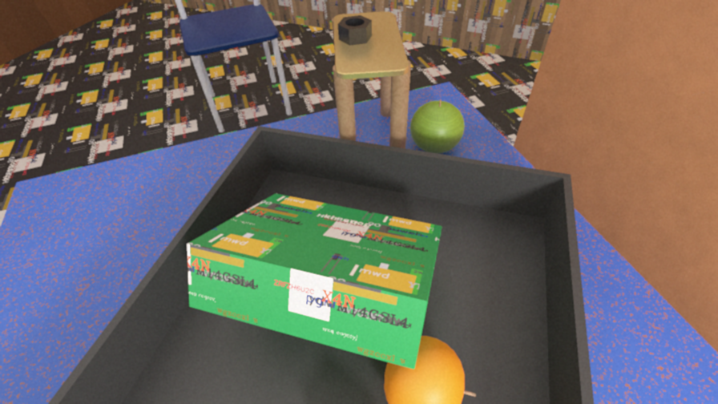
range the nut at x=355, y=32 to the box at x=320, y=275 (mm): 326
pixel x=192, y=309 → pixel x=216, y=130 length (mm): 1852
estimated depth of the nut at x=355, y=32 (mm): 482
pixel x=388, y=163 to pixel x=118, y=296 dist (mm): 358
